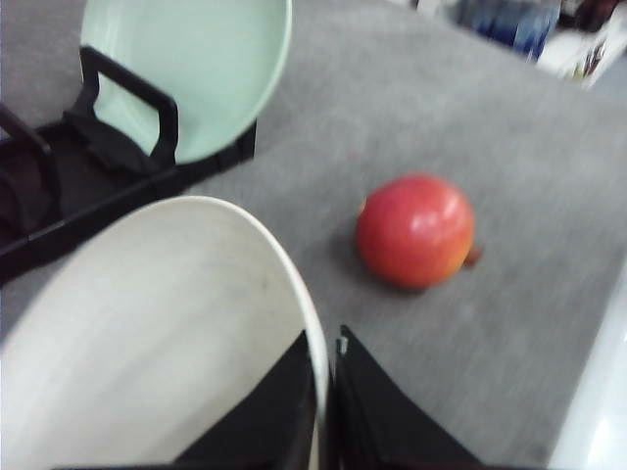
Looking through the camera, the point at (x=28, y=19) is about 20.6 in away.
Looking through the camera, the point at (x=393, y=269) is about 11.6 in away.
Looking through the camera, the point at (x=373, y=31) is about 27.3 in away.
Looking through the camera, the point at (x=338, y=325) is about 11.5 in away.
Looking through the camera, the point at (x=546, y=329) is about 12.7 in away.
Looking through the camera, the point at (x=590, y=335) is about 12.8 in away.
